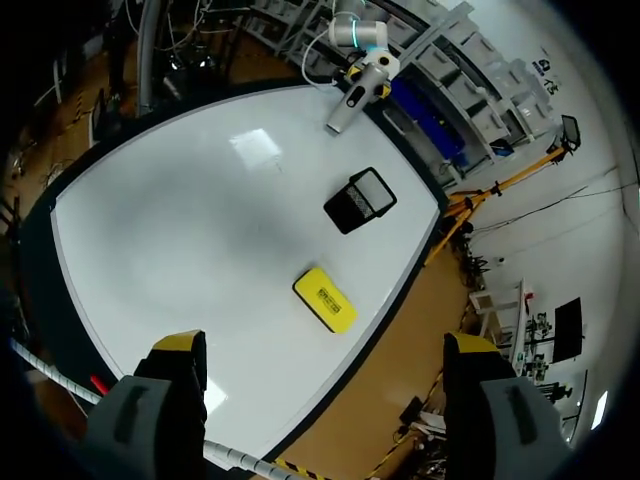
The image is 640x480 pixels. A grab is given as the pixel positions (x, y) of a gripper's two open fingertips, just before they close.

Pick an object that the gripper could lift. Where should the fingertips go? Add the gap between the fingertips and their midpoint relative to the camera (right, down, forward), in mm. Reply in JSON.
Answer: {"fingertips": [[346, 179], [375, 222]], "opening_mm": 90, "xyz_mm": [61, -75, 352]}

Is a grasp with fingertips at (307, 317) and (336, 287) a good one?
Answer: Yes

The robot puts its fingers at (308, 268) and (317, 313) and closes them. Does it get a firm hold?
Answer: No

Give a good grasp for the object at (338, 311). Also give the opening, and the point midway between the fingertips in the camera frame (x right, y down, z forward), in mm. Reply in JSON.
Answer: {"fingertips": [[306, 321], [334, 281]], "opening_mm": 85, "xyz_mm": [-6, 90, 331]}

